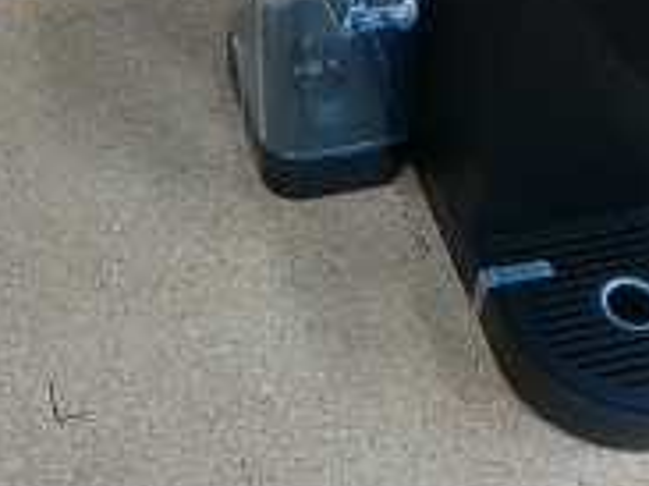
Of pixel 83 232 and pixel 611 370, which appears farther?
pixel 83 232

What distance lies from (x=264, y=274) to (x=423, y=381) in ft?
0.309

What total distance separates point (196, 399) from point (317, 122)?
14.6cm

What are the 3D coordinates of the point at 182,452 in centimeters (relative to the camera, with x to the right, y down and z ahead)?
(-6.1, 9.0, 46.3)

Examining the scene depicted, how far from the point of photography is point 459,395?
0.486 metres

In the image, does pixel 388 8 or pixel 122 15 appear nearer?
pixel 388 8

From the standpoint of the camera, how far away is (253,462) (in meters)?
0.461

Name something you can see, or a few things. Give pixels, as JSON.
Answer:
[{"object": "machine", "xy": [586, 40]}]

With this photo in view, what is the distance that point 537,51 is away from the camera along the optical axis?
0.420 m

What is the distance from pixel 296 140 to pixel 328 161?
20 mm

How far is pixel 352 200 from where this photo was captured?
0.555 m

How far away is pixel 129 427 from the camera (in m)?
0.469

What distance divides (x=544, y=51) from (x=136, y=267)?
0.220 meters

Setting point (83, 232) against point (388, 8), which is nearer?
point (388, 8)

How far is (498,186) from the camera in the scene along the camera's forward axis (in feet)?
1.571

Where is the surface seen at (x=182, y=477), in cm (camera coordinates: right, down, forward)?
(-6.0, 9.9, 45.6)

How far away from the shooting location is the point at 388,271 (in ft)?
1.732

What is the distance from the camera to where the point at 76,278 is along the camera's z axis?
20.39 inches
